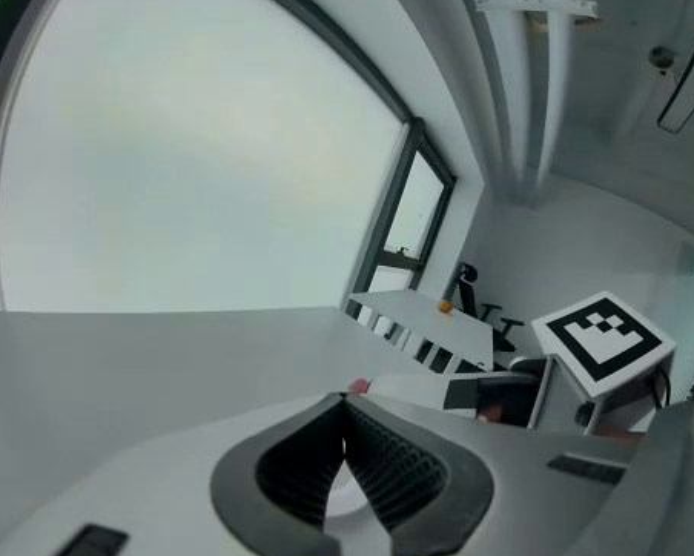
Input: Looking at this photo, what's the depth of the spot at pixel (x=541, y=248)?
1. 6.2 ft 2. 4.3 ft
Output: 1. 6.2 ft
Input: Looking at this photo, what's the depth of the spot at pixel (x=510, y=274)?
1. 6.9 ft 2. 4.7 ft
Output: 1. 6.9 ft
Input: Looking at this photo, what's the depth of the spot at pixel (x=496, y=85)?
1. 1.7 ft 2. 1.1 ft 3. 4.0 ft 4. 2.6 ft
Output: 4. 2.6 ft
Input: Looking at this photo, what's the depth of the spot at pixel (x=501, y=291)?
1. 3.5 ft 2. 7.0 ft
Output: 2. 7.0 ft
Input: Looking at this photo, what's the depth of the spot at pixel (x=446, y=255)?
1. 11.9 ft 2. 2.9 ft 3. 5.9 ft
Output: 3. 5.9 ft
Input: Looking at this photo, what's the depth of the spot at pixel (x=516, y=275)?
1. 6.7 ft 2. 11.9 ft
Output: 1. 6.7 ft
Input: Find the depth of the spot at pixel (x=510, y=261).
1. 11.5 ft 2. 6.8 ft
Output: 2. 6.8 ft
Input: Distance of the spot at pixel (x=446, y=255) relative to the spot at pixel (x=496, y=85)?
1. 4.1 ft 2. 2.6 ft
Output: 1. 4.1 ft
